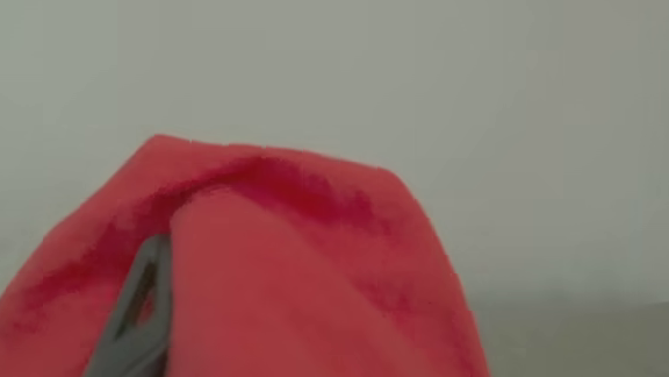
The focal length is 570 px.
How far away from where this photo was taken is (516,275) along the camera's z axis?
72.1 centimetres

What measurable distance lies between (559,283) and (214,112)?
496 millimetres

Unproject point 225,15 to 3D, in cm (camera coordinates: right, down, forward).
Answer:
(-8.8, -13.8, 45.0)

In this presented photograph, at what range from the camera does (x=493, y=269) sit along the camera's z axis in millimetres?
701

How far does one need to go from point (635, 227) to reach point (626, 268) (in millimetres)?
60

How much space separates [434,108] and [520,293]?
11.27 inches

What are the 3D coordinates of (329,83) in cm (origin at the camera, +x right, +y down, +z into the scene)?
(-0.9, -9.2, 51.4)

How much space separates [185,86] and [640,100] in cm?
49.8

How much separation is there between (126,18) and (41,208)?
17.2 centimetres

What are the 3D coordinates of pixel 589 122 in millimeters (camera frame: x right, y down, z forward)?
(257, -67, 674)

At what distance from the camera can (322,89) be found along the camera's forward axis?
1.683 feet

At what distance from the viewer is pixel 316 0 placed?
0.481 m

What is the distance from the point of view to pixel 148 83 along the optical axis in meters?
0.439

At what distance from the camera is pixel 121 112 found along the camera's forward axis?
43.7 centimetres

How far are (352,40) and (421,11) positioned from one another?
67 millimetres

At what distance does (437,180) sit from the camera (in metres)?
0.612

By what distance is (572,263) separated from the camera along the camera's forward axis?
2.477 ft

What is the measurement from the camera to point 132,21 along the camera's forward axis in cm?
41.7
